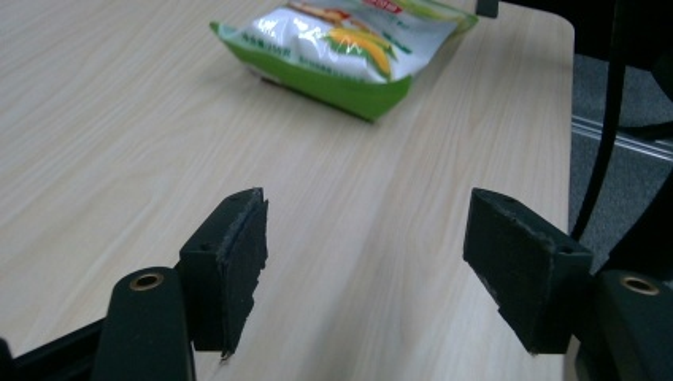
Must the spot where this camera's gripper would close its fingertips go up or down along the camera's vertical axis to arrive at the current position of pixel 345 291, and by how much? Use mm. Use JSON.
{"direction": "down", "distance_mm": 43}

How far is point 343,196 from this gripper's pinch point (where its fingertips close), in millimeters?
93

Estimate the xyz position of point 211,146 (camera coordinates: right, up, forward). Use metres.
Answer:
(-0.081, 0.029, 0.225)

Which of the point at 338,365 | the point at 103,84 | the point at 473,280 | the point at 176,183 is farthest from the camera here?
the point at 103,84

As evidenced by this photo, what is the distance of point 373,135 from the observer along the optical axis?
0.772 ft

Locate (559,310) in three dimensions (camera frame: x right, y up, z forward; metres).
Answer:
(0.046, -0.025, 0.071)

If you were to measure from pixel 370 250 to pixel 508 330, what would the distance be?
77 mm

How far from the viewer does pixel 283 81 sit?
0.243 meters

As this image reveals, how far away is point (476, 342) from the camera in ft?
0.532

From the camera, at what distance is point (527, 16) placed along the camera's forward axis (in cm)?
33.5

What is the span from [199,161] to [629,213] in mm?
1184

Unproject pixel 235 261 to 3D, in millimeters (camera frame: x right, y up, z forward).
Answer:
(-22, -15, 75)

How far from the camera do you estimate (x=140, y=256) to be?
18.0cm

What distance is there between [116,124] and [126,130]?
0.011 meters

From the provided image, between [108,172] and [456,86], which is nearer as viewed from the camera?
[108,172]

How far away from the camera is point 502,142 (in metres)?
0.237

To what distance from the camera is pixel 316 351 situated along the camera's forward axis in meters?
0.157

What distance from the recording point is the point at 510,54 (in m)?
0.296

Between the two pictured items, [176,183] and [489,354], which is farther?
[176,183]

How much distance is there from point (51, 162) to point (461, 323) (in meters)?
0.256

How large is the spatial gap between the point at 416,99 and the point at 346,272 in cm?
14.7

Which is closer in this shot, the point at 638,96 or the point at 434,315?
the point at 434,315

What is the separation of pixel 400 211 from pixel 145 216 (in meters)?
0.146

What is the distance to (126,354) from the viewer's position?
0.166ft

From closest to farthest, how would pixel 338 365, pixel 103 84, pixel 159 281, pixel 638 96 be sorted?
1. pixel 159 281
2. pixel 338 365
3. pixel 103 84
4. pixel 638 96

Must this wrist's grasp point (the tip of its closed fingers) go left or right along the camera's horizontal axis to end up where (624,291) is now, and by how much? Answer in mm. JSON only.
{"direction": "right", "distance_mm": 43}

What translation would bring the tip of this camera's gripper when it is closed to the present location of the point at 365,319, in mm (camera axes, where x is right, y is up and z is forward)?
(5, -55, 53)
